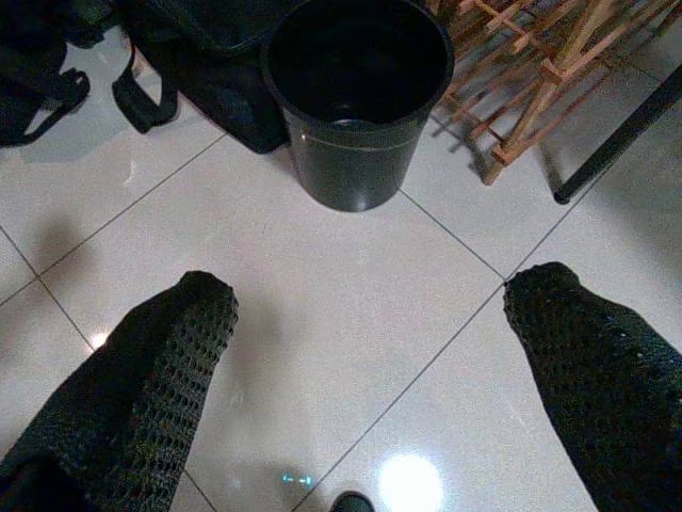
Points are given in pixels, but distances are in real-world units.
**How far would I have to move to get from pixel (x=307, y=368) to pixel (x=171, y=393) in a straight line?**
Roughly 0.617 m.

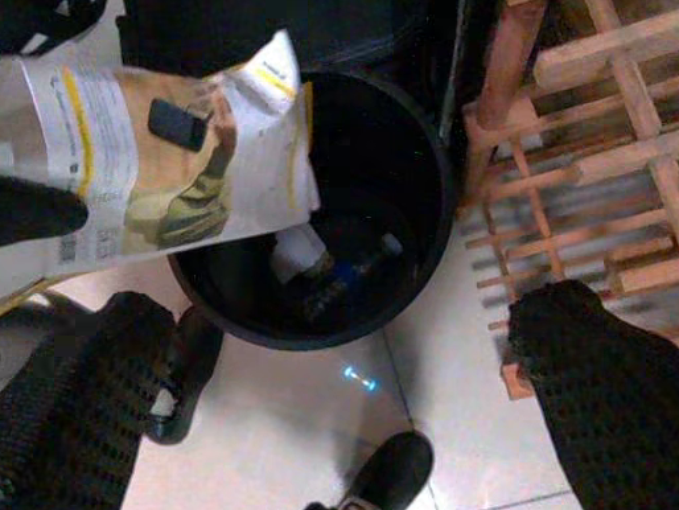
**How far would I have to move to get from pixel (x=607, y=313) to the black bin at (x=402, y=219) in a straight line?**
Roughly 0.559 m.

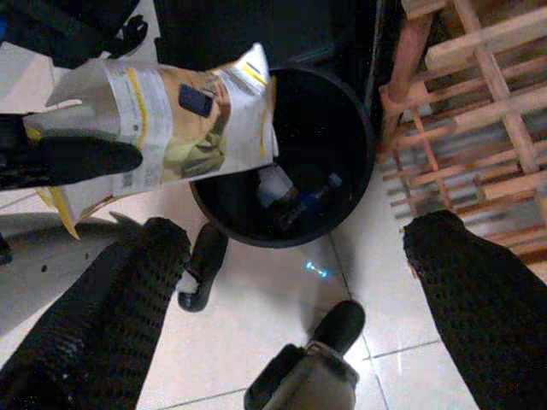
**How far would I have to move to get from pixel (x=225, y=385) to the carton at (x=171, y=129) in a straight line?**
Roughly 0.586 m.

